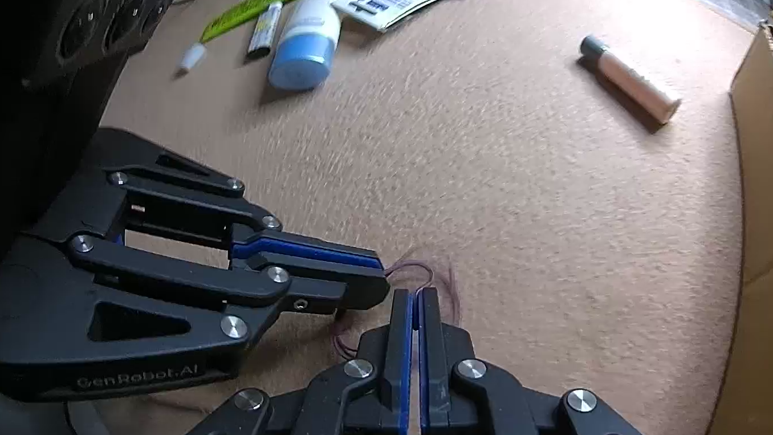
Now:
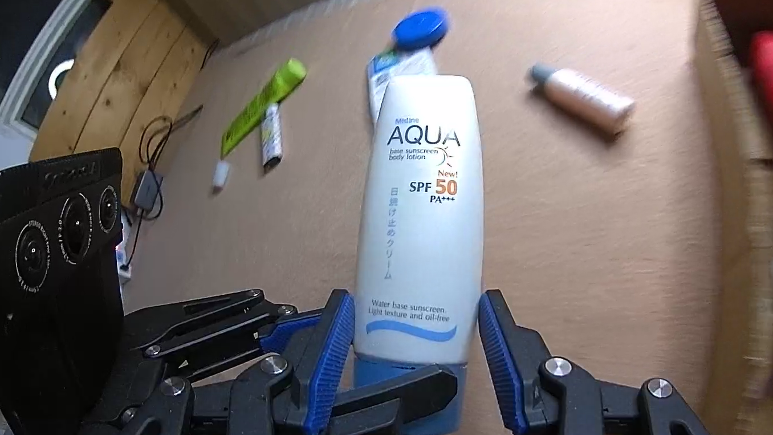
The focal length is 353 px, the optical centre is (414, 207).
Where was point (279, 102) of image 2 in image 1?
[285, 2]
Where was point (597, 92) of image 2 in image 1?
[650, 77]
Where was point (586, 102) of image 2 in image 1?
[637, 82]
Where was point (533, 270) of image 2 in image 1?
[555, 230]
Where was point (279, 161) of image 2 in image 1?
[267, 53]
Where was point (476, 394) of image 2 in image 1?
hidden
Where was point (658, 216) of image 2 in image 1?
[689, 213]
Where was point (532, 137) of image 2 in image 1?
[572, 98]
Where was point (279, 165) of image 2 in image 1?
[264, 57]
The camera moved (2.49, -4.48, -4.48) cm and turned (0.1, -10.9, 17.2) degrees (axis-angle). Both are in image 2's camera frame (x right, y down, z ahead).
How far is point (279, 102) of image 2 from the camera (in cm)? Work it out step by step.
In image 1: (285, 2)
Lens distortion: too large to triangulate
Estimated depth ≈ 35.3 cm
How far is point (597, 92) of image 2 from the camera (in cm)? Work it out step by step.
In image 1: (650, 77)
Lens distortion: too large to triangulate
Estimated depth ≈ 17.1 cm
